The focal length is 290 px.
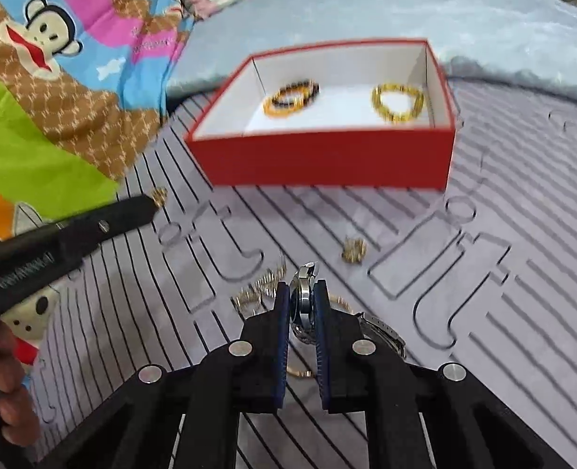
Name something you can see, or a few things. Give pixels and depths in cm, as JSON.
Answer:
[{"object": "clamped watch", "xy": [303, 304], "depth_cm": 11.5}]

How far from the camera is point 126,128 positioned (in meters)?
0.448

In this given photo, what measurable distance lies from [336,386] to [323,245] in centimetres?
15.8

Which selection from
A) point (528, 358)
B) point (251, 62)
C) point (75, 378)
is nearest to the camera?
point (528, 358)

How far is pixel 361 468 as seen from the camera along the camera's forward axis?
0.132m

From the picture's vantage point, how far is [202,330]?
0.214 m

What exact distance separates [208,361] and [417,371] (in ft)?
0.190

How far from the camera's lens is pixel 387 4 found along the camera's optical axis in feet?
1.401

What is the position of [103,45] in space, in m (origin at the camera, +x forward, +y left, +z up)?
(0.435, 0.406, 0.396)

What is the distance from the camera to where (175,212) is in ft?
0.958

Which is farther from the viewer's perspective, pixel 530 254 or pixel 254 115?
pixel 254 115

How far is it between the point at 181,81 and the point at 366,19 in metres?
0.336

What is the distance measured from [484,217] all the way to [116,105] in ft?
1.825

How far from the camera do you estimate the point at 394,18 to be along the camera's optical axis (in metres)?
0.374

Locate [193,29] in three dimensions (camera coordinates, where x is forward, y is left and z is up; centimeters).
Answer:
(64.1, 27.3, 56.6)

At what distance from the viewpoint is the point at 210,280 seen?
9.32 inches

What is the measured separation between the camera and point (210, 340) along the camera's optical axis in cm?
20.8

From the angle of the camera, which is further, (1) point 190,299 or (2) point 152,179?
(2) point 152,179
